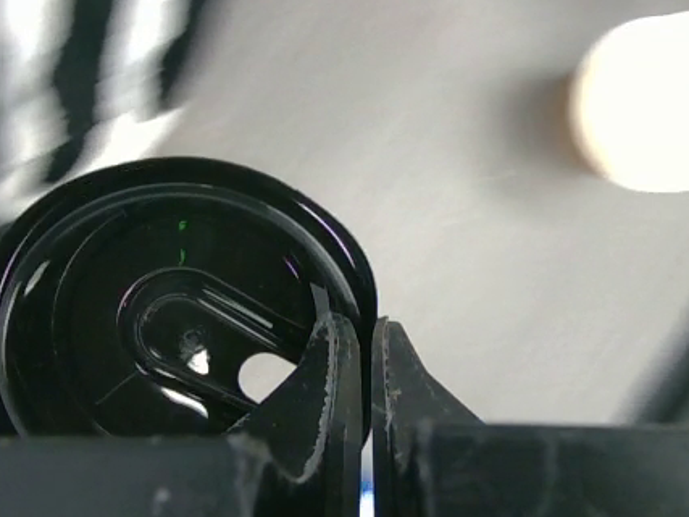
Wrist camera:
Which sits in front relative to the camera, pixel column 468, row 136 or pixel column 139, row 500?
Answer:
pixel column 139, row 500
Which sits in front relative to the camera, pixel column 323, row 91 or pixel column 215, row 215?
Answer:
pixel column 215, row 215
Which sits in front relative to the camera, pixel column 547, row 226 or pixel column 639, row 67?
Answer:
pixel column 639, row 67
